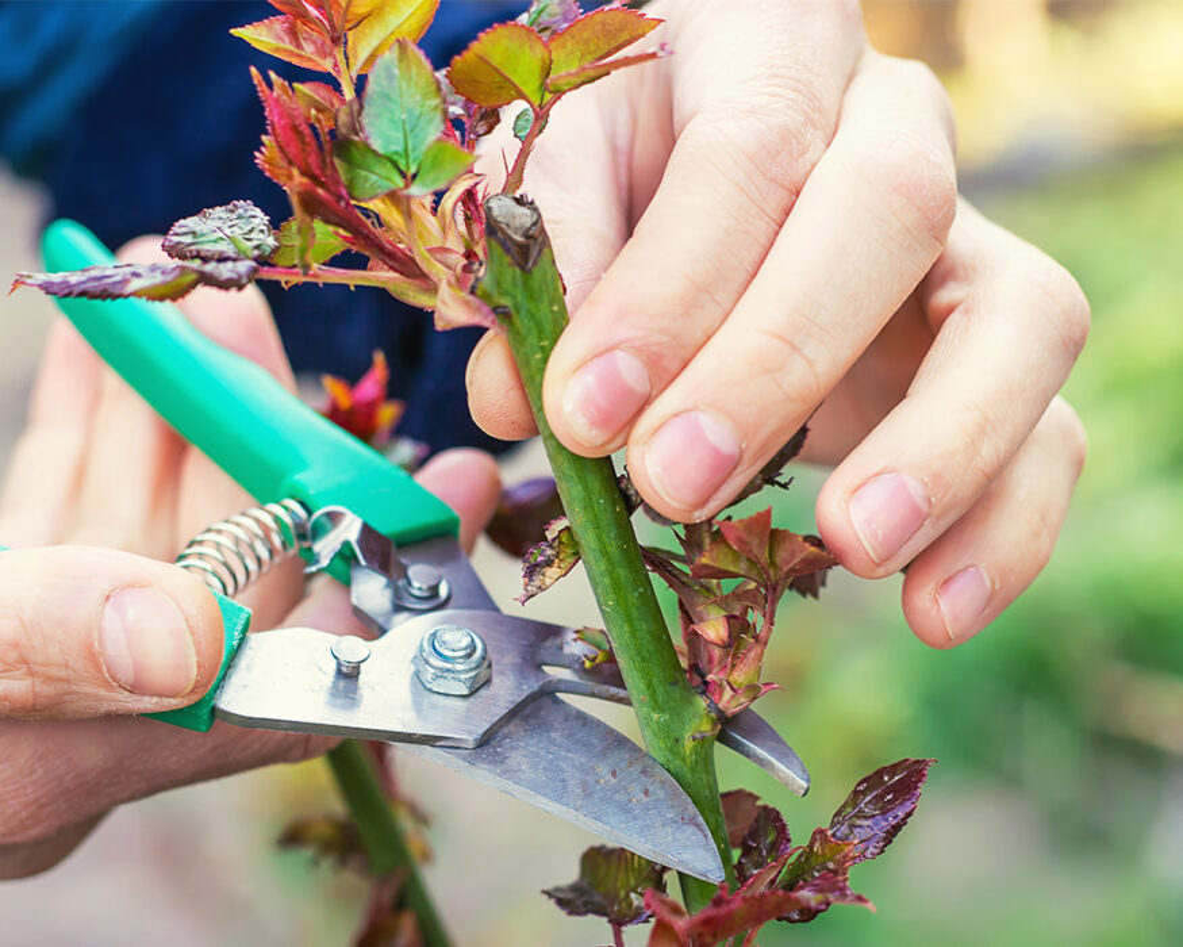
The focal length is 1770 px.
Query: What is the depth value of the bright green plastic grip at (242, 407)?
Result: ~36 cm.
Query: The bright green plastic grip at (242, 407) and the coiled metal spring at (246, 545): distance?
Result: ~5 cm.
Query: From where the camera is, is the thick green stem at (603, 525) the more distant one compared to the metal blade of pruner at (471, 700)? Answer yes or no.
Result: No.
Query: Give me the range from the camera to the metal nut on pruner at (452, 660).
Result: ~29 cm.
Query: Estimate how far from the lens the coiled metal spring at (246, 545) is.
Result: ~31 cm.
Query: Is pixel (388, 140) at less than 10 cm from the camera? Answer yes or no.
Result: No.
